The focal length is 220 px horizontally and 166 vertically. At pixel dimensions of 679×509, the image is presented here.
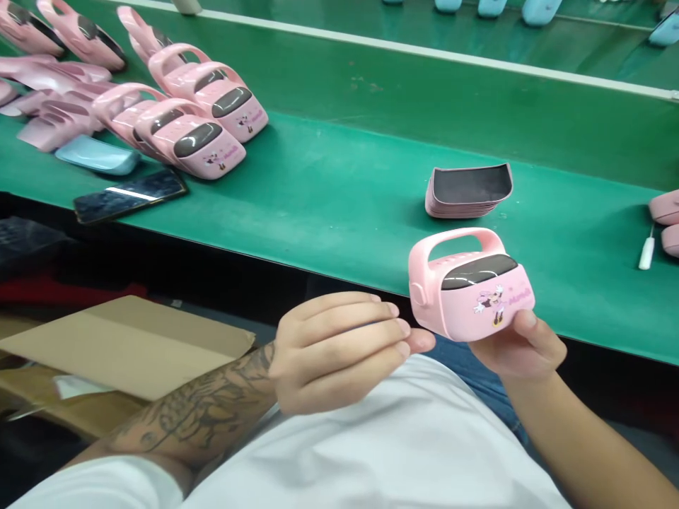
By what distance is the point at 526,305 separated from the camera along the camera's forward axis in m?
0.165

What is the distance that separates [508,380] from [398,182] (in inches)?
15.65

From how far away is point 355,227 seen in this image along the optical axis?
366 mm

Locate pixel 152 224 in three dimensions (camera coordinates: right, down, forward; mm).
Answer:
(-301, -65, 435)

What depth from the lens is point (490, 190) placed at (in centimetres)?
27.6

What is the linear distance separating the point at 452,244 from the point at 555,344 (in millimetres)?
194

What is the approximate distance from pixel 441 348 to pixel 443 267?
32.6cm

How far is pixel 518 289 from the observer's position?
0.162 m

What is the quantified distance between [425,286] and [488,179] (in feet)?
0.815

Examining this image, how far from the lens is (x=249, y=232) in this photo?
0.397m

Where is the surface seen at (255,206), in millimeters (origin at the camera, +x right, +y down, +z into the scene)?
(-138, -108, 414)

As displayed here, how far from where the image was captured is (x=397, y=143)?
16.63 inches

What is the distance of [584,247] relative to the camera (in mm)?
290

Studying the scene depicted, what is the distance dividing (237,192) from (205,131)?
0.117m

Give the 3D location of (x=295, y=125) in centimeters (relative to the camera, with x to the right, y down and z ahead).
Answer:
(-8.5, -34.5, 47.8)

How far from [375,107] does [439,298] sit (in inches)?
21.89

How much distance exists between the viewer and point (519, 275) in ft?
0.546

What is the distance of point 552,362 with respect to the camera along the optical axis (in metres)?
0.156
